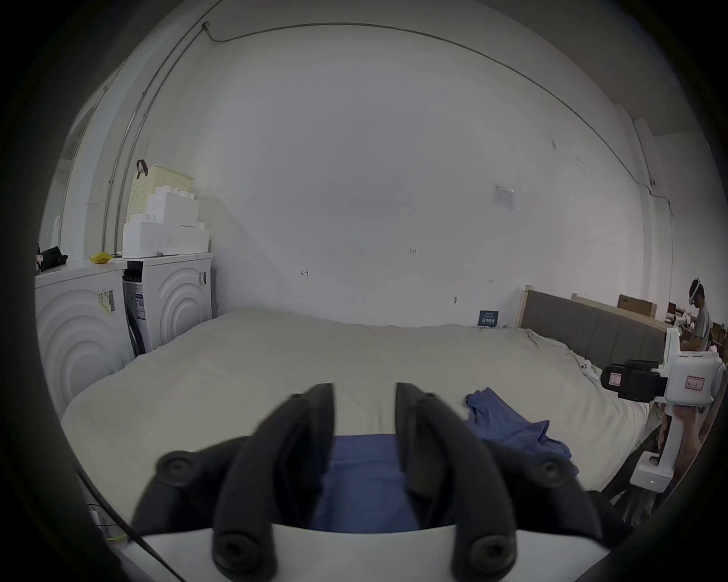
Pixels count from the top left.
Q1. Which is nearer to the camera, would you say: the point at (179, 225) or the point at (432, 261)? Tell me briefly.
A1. The point at (179, 225) is in front.

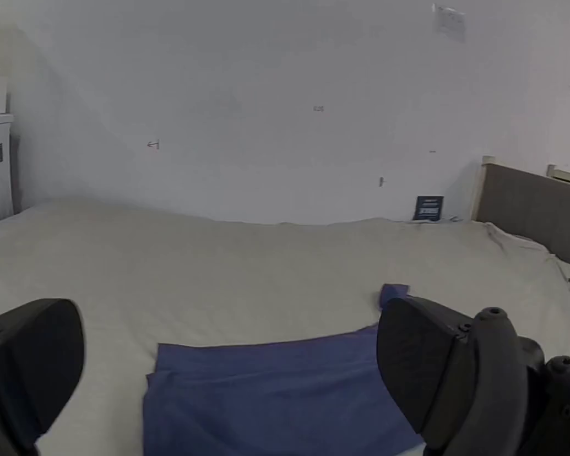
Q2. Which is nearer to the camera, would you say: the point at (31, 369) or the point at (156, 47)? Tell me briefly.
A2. The point at (31, 369) is in front.

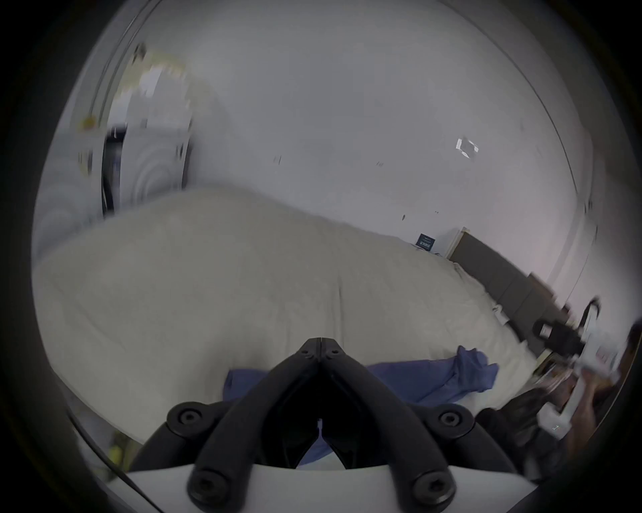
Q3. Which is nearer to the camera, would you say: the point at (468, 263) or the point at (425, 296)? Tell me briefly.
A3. The point at (425, 296) is in front.

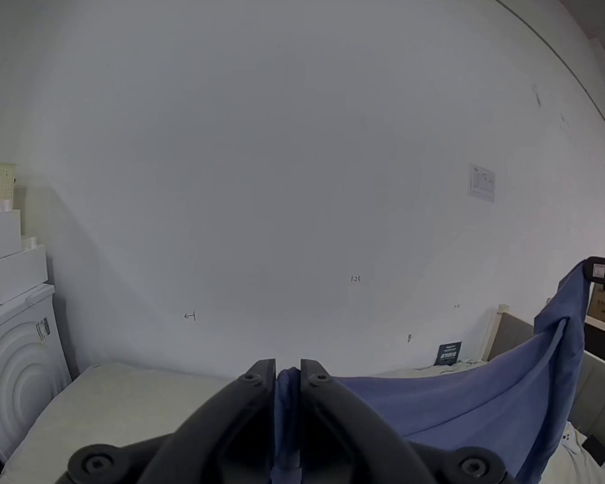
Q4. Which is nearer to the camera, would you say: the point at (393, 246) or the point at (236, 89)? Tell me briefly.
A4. The point at (236, 89) is in front.

